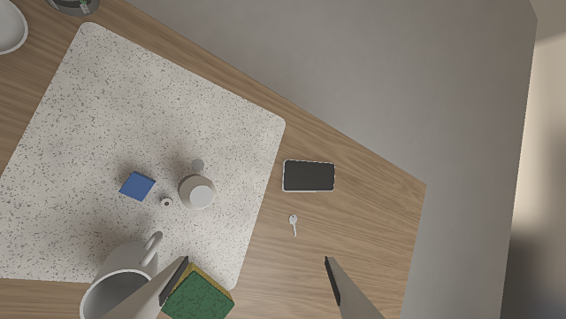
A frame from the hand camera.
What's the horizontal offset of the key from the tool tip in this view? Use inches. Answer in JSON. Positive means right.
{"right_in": 1.8}
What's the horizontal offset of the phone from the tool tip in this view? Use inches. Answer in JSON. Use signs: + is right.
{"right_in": 3.1}
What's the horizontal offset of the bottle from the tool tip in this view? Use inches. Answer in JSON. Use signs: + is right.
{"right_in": -3.8}
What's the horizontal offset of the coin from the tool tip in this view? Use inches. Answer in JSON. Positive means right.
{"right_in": -5.3}
